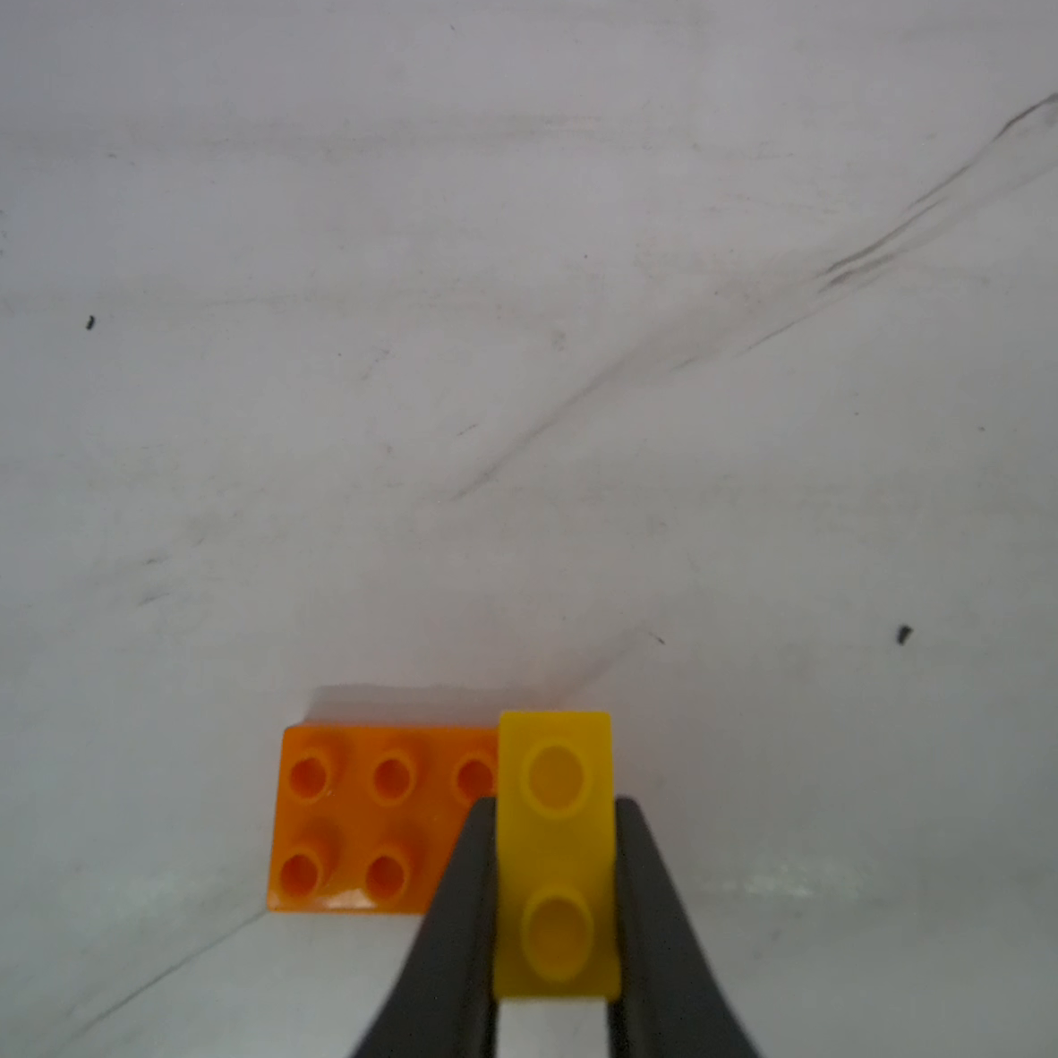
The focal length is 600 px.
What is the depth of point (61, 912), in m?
0.122
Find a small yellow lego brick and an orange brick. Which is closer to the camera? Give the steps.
Small yellow lego brick: pixel (558, 955), depth ≈ 7.5 cm
Orange brick: pixel (379, 787), depth ≈ 11.4 cm
Comparison: 7.5 < 11.4
Closer: small yellow lego brick
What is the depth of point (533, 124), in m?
0.160
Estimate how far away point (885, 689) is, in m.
0.133
